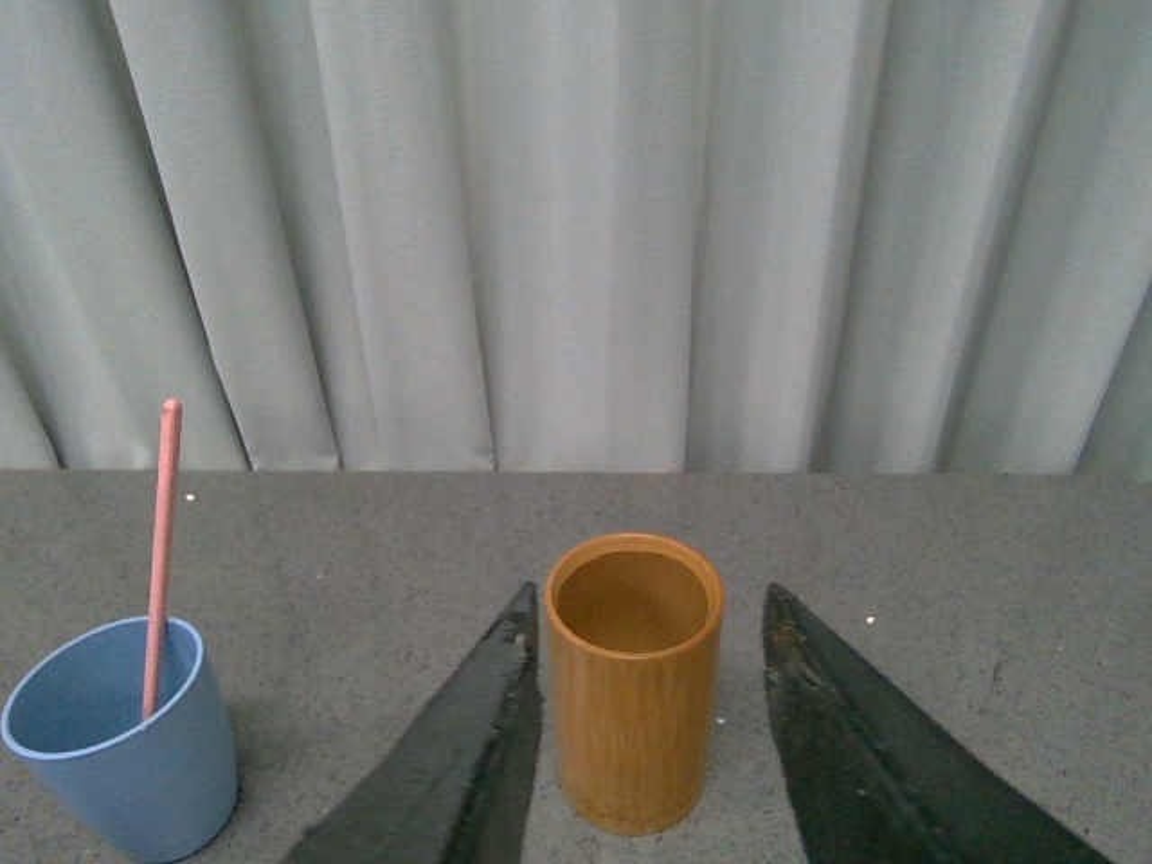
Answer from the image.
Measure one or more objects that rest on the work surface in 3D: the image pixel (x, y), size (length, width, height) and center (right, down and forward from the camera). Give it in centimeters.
1. orange cylindrical cup: [636, 618], [7.8, 7.7, 12.8], [2.8, 12.8, 35.2] cm

